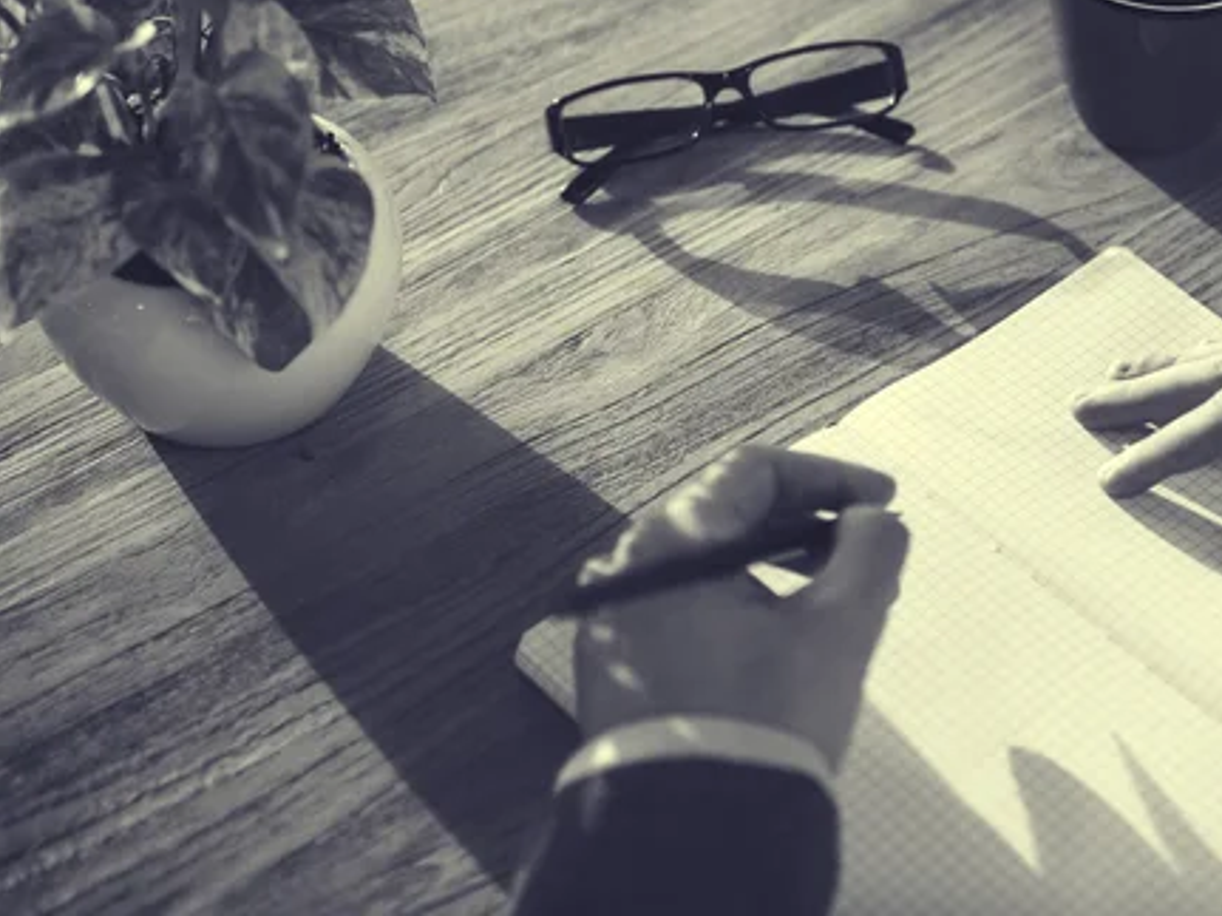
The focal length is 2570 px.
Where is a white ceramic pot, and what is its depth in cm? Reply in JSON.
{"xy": [205, 364], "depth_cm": 77.3}
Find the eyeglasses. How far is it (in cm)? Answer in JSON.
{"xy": [752, 103], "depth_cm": 94.3}
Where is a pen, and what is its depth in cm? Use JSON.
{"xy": [704, 562], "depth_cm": 73.5}
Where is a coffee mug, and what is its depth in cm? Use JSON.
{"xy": [1172, 9], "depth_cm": 87.7}
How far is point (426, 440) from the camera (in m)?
0.836
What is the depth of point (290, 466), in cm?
82.6
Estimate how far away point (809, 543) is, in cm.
74.9
